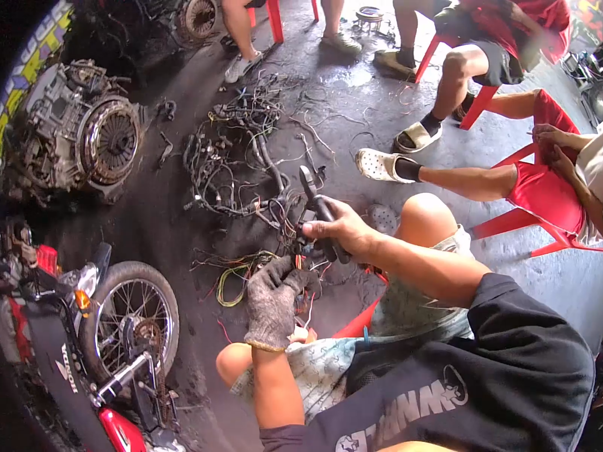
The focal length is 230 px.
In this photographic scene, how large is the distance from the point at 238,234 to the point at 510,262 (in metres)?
1.300

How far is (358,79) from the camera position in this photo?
1.040 m

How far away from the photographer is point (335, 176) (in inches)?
37.71

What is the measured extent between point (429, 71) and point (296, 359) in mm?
1480

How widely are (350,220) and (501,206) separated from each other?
3.339 ft

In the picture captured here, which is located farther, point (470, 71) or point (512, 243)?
point (512, 243)

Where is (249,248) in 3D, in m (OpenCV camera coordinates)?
(-0.221, 0.094, 0.972)

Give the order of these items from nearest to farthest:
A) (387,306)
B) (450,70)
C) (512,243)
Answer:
(387,306), (450,70), (512,243)

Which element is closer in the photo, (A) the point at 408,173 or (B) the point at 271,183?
(A) the point at 408,173

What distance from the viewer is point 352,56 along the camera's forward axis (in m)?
1.094

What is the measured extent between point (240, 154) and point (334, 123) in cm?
45.8

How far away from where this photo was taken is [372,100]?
99.7cm

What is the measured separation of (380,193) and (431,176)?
0.806 ft

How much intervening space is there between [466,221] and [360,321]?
0.737 m

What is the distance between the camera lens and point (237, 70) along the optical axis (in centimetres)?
111.6

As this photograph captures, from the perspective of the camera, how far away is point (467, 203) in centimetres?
84.6

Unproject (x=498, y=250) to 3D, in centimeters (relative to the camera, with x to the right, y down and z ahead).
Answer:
(90.1, 11.5, 78.1)

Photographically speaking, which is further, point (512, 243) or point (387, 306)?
point (512, 243)

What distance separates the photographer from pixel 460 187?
647 mm

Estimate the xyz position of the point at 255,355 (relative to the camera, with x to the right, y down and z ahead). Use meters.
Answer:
(-0.074, 0.190, 0.300)

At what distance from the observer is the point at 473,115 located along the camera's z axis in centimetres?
76.3

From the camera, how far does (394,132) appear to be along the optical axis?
94.8cm

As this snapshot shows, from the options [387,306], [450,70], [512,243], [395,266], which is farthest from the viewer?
[512,243]
